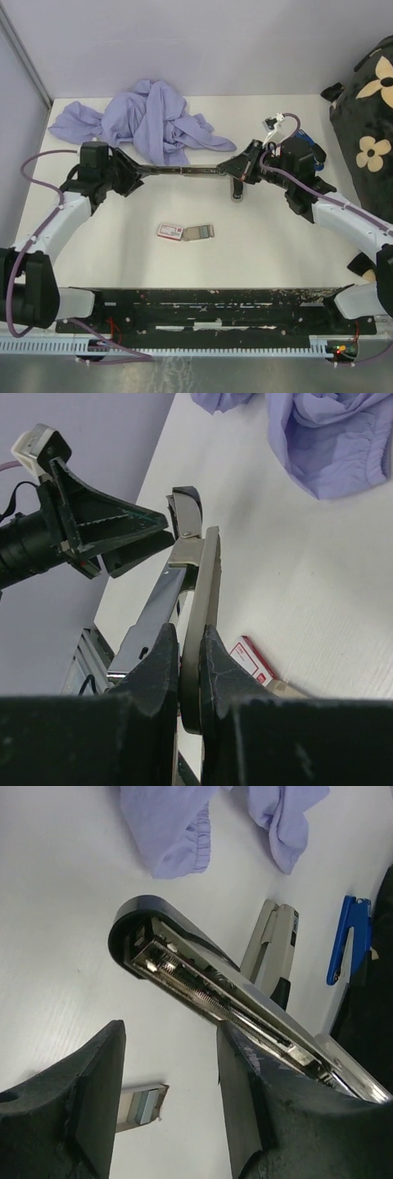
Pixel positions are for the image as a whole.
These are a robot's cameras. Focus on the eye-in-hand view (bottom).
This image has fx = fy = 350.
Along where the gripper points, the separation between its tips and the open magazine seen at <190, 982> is 1.2 cm.
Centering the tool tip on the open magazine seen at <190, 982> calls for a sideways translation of 0.8 cm to the right.
